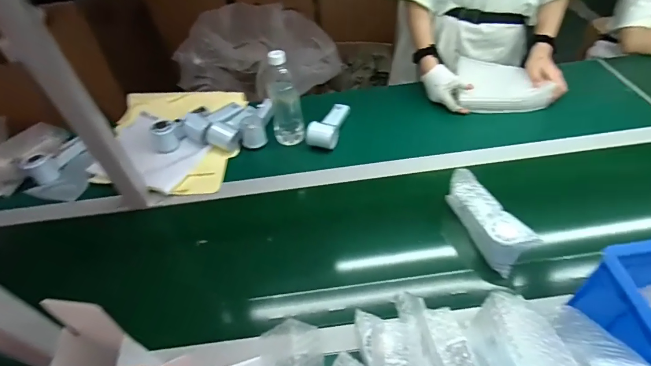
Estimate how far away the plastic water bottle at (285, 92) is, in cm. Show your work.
Edge pixels: (275, 49), (293, 145)
Real span ≈ 21.7 cm
Span in pixels = sqrt((293 - 275)^2 + (145 - 49)^2) = 98 px
Focal length ≈ 380 px
Distance = focal length * real span / span in pixels = 380 * 21.7 / 98 = 84.1 cm
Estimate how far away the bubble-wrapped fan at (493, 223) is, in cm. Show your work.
Edge pixels: (454, 170), (535, 247)
Real span ≈ 19.8 cm
Span in pixels = sqrt((535 - 454)^2 + (247 - 170)^2) = 112 px
Distance = focal length * real span / span in pixels = 380 * 19.8 / 112 = 67.2 cm
